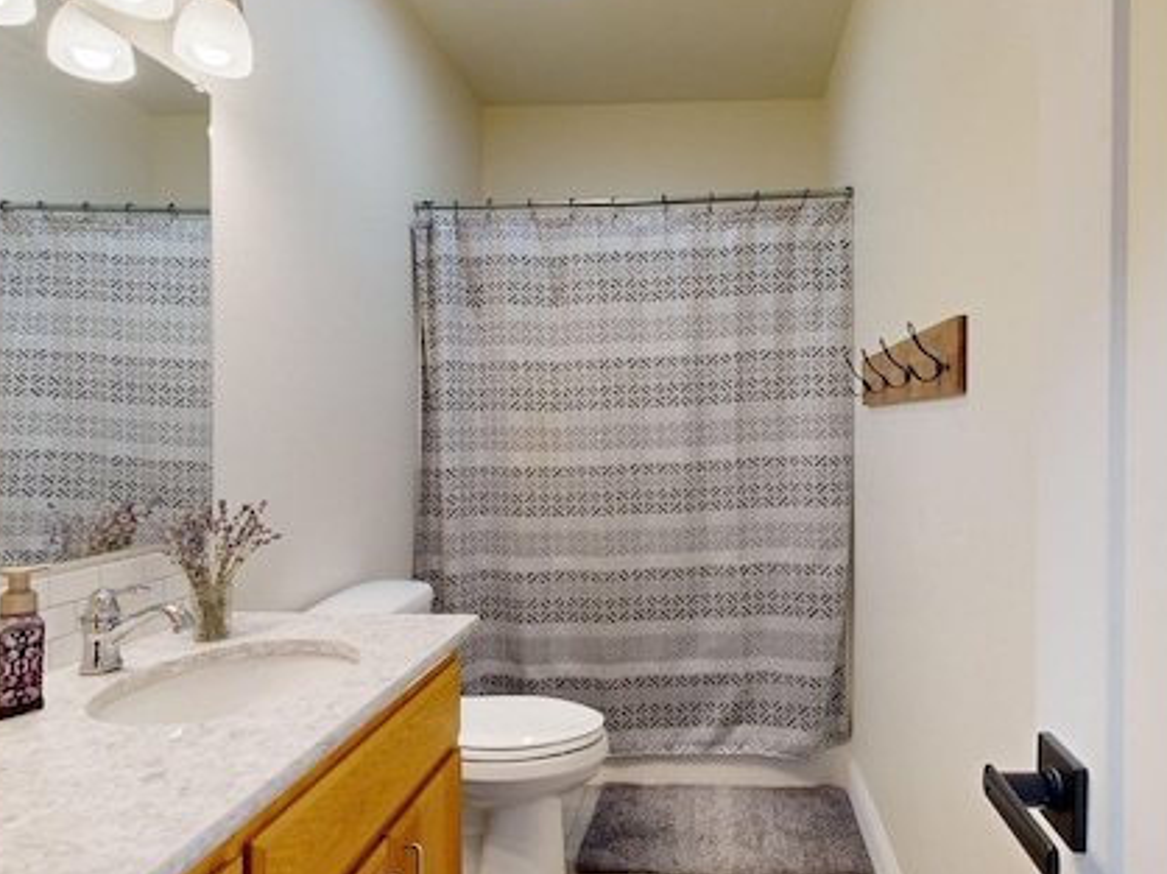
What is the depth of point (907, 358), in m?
1.69
